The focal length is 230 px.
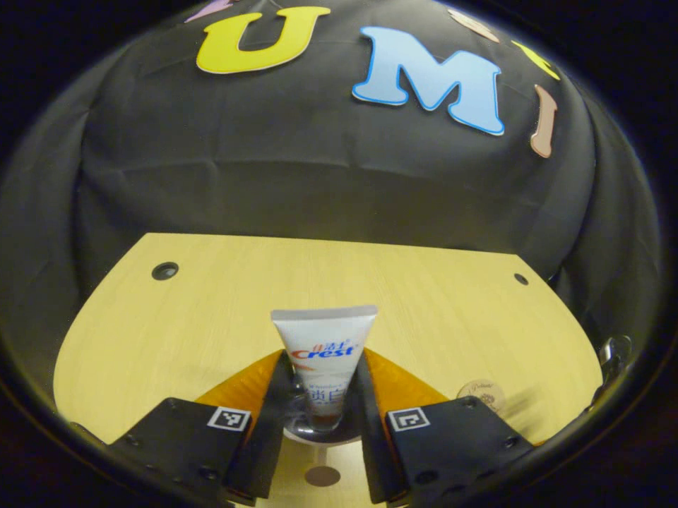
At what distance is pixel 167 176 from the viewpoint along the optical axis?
0.419m

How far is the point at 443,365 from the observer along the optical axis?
286 mm

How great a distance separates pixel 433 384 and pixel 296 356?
27.9 cm

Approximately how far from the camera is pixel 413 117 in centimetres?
42.0

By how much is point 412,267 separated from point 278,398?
483 mm

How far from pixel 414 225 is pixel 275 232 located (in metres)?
0.362

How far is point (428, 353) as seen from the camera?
308mm

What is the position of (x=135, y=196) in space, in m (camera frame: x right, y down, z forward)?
(-0.562, -0.190, 0.419)

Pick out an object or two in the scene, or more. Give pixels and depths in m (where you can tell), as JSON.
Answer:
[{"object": "white toothpaste tube", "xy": [325, 343], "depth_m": 0.088}, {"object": "white cup", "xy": [299, 434]}, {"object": "coaster", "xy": [481, 396]}]

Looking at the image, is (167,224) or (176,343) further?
(167,224)

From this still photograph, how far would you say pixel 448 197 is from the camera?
0.538 meters

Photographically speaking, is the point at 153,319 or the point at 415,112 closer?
the point at 153,319

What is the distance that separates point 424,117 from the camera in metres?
0.419

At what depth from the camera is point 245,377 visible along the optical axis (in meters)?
0.095

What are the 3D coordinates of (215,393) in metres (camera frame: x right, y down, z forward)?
(-0.056, 0.074, 0.074)

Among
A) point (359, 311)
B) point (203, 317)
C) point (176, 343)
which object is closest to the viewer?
point (359, 311)

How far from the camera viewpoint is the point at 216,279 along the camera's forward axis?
377 mm

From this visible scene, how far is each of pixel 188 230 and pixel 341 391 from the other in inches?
23.09
